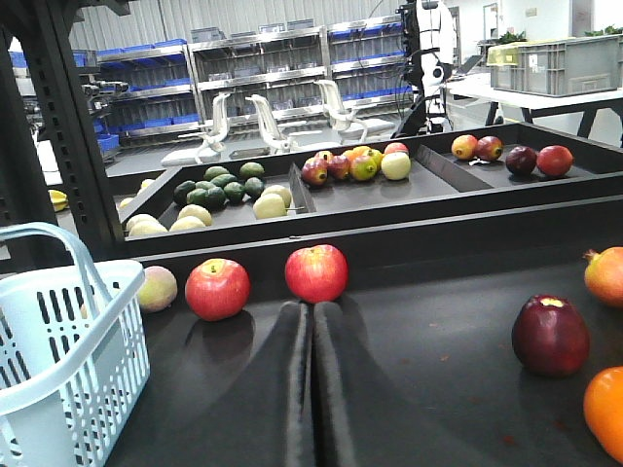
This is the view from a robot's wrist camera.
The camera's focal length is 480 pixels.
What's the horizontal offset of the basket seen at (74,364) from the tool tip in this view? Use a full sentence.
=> The lateral offset of the basket seen at (74,364) from the gripper fingertips is 196mm left.
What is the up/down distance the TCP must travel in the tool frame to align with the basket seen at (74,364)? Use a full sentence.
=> In the wrist camera image, the vertical offset of the basket seen at (74,364) from the gripper's pointing line is 190mm down.
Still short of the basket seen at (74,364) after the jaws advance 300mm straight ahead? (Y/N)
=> N
